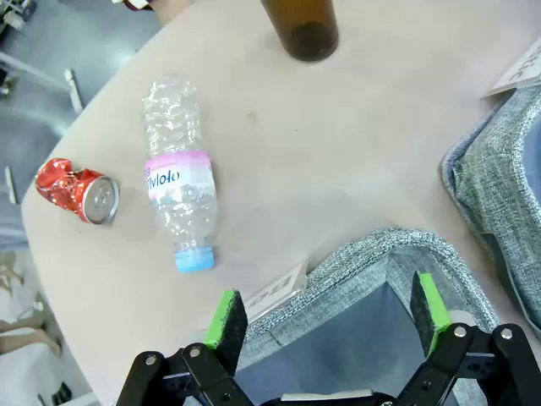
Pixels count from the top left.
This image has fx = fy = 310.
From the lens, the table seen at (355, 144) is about 242 millimetres away.
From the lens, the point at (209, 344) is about 99 millimetres away.
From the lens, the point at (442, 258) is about 142 millimetres away.
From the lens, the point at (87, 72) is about 1622 millimetres away.
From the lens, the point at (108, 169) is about 316 millimetres away.
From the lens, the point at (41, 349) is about 1492 millimetres away.
